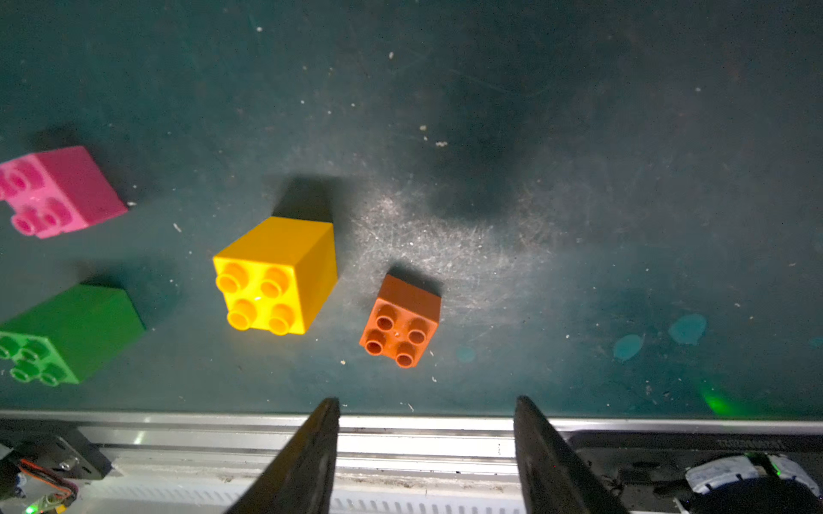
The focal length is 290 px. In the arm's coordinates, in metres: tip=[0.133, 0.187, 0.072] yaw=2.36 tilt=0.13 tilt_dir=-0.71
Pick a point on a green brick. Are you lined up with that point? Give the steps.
Green brick: at (95, 334)
Where the gripper would land: (430, 322)
Error right in the image ≈ -0.183 m
Error up in the image ≈ -0.023 m
Image right, in the arm's axes = (cos(yaw), sin(yaw)) = (cos(2.36), sin(2.36)) = (-0.710, 0.704)
Image up, in the arm's axes = (-sin(yaw), cos(yaw)) = (-0.704, -0.710)
Move = error right × image right + error up × image up = -0.183 × (-0.710, 0.704) + (-0.023) × (-0.704, -0.710) = (0.146, -0.113) m
Target = tip + move = (0.133, 0.187) + (0.146, -0.113) = (0.279, 0.074) m
Length of the move = √(0.146² + (-0.113)²) = 0.185 m
Lined up (within 0.02 m)? 0.185 ≥ 0.02, so no
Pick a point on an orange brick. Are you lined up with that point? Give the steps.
Orange brick: at (404, 320)
Where the gripper would land: (430, 322)
Error right in the image ≈ -0.012 m
Error up in the image ≈ -0.001 m
Image right, in the arm's axes = (cos(yaw), sin(yaw)) = (cos(2.36), sin(2.36)) = (-0.710, 0.704)
Image up, in the arm's axes = (-sin(yaw), cos(yaw)) = (-0.704, -0.710)
Move = error right × image right + error up × image up = -0.012 × (-0.710, 0.704) + (-0.001) × (-0.704, -0.710) = (0.009, -0.008) m
Target = tip + move = (0.133, 0.187) + (0.009, -0.008) = (0.142, 0.179) m
Length of the move = √(0.009² + (-0.008)²) = 0.012 m
Lined up (within 0.02 m)? 0.012 < 0.02, so yes
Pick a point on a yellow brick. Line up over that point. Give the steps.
Yellow brick: at (275, 268)
Where the gripper would land: (430, 322)
Error right in the image ≈ -0.056 m
Error up in the image ≈ 0.034 m
Image right, in the arm's axes = (cos(yaw), sin(yaw)) = (cos(2.36), sin(2.36)) = (-0.710, 0.704)
Image up, in the arm's axes = (-sin(yaw), cos(yaw)) = (-0.704, -0.710)
Move = error right × image right + error up × image up = -0.056 × (-0.710, 0.704) + 0.034 × (-0.704, -0.710) = (0.016, -0.064) m
Target = tip + move = (0.133, 0.187) + (0.016, -0.064) = (0.149, 0.123) m
Length of the move = √(0.016² + (-0.064)²) = 0.066 m
Lined up before moving (within 0.02 m)? 0.066 ≥ 0.02, so no
